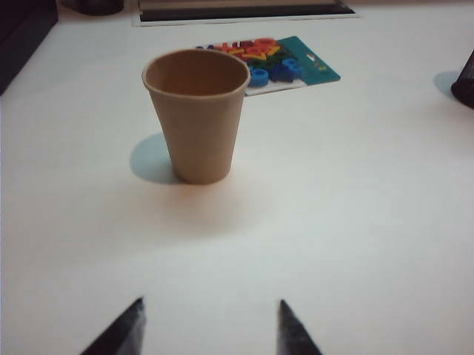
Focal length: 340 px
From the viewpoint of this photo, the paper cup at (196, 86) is 28.3 centimeters away.
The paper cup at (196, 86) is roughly 6.3 centimeters across.
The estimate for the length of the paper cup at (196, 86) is 10.3 centimeters.
